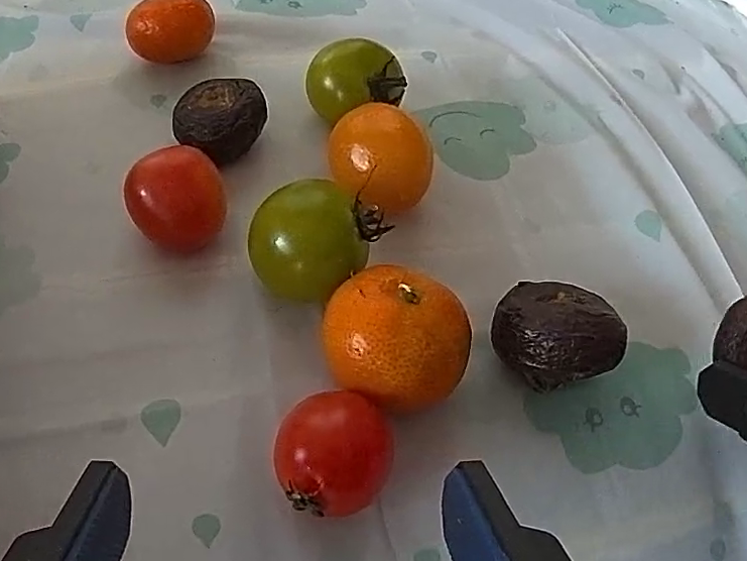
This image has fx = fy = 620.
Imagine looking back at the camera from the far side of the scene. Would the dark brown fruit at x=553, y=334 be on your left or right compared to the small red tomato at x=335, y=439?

Left

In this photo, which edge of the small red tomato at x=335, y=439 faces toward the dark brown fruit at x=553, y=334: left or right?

Right

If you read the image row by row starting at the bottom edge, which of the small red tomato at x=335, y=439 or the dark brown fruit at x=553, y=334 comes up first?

The small red tomato

